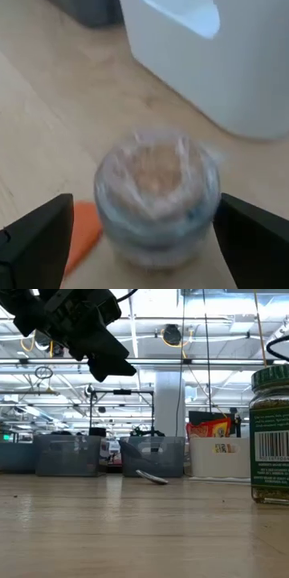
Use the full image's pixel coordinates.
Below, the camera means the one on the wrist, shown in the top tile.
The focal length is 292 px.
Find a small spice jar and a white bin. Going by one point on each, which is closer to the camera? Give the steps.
Small spice jar: pixel (157, 200), depth ≈ 8.0 cm
White bin: pixel (274, 52), depth ≈ 10.4 cm
Comparison: 8.0 < 10.4
Answer: small spice jar
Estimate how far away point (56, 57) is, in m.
0.217
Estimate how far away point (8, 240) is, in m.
0.068
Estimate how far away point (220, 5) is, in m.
0.109
